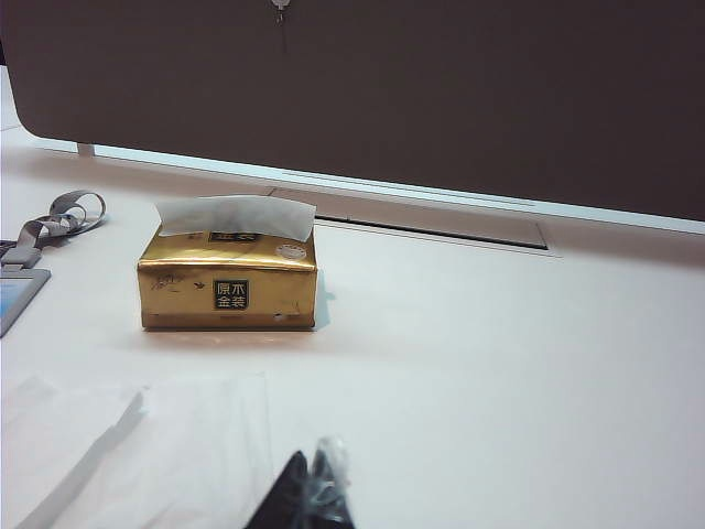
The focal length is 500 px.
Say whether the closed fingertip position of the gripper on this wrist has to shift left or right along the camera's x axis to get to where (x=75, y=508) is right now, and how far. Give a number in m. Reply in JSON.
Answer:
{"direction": "left", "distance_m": 0.135}

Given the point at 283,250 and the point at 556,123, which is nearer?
the point at 283,250

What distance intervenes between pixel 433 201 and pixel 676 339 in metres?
0.370

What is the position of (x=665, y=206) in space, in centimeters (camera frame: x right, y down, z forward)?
(42.2, -7.7, 69.2)

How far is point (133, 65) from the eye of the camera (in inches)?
27.66

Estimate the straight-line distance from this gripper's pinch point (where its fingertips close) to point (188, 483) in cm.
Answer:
21.4

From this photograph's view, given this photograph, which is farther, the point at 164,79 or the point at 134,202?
the point at 164,79

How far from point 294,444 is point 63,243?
1.181 ft

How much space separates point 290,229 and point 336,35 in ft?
1.158

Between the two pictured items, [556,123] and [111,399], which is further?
[556,123]

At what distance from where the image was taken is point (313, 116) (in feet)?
2.297

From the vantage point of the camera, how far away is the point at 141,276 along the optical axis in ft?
1.232

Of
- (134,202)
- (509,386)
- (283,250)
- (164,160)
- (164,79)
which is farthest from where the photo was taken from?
(164,160)

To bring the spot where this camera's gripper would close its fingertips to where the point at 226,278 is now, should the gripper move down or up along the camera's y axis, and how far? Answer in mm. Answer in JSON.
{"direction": "up", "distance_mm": 25}

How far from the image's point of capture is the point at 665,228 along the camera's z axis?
0.713 m

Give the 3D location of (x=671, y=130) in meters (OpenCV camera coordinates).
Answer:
(0.400, -0.169, 0.643)

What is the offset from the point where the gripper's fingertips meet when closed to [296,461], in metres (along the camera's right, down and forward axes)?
(-0.027, 0.076, 0.192)

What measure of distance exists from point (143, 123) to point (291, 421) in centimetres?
58.6

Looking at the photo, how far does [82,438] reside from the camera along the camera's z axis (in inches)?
11.61

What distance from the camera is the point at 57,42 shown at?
0.701 meters

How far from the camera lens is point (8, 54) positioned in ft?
2.359

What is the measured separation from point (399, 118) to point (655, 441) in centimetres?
49.2

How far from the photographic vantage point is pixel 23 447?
11.21 inches

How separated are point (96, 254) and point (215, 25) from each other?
352 millimetres

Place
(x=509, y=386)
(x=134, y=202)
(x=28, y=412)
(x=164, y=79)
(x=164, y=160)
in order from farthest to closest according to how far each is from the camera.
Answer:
(x=164, y=160), (x=164, y=79), (x=134, y=202), (x=509, y=386), (x=28, y=412)

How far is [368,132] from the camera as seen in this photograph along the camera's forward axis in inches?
27.56

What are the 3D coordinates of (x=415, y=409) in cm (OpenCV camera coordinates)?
(3.9, 10.0, 34.2)
